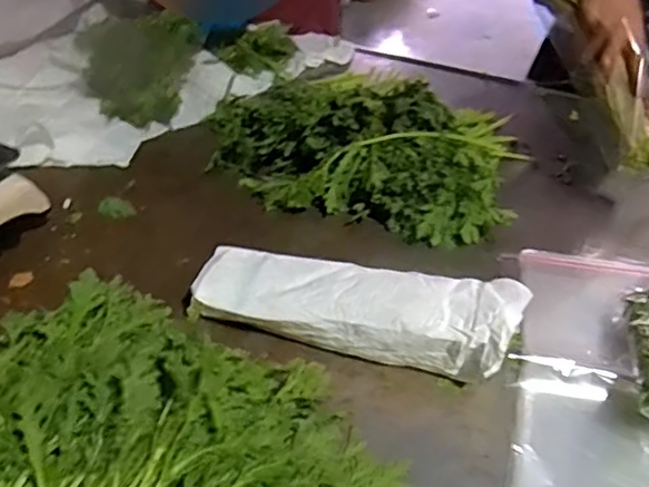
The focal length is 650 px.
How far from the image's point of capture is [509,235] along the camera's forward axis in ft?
2.657

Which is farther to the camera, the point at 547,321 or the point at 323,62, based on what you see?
the point at 323,62

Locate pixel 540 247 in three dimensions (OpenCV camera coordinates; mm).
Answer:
(268, 5, 794)

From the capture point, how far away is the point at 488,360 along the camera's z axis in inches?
23.05

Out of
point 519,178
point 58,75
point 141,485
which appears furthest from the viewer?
point 58,75

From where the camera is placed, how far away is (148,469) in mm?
459

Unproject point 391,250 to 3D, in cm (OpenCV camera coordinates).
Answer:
(8.4, 0.8, 81.2)

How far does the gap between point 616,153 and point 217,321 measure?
1.694 feet

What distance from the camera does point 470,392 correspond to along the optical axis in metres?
0.634

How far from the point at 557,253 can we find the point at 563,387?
0.211 metres

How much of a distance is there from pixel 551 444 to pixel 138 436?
1.187 ft

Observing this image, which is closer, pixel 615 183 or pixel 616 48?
pixel 616 48

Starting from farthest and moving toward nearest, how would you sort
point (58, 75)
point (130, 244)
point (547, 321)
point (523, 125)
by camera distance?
point (58, 75) → point (523, 125) → point (130, 244) → point (547, 321)

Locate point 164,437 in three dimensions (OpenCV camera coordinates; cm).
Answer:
(-11.5, 13.9, 46.7)

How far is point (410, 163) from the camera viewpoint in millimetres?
801

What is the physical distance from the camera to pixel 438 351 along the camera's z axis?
61.1 cm

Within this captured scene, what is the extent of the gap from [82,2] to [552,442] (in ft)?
3.855

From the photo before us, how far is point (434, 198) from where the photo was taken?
30.98 inches

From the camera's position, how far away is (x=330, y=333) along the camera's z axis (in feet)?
2.139

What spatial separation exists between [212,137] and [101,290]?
1.364 ft

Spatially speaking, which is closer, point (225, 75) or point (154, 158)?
point (154, 158)

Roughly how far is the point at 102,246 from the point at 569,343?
1.849ft

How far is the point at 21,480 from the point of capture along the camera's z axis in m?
0.478
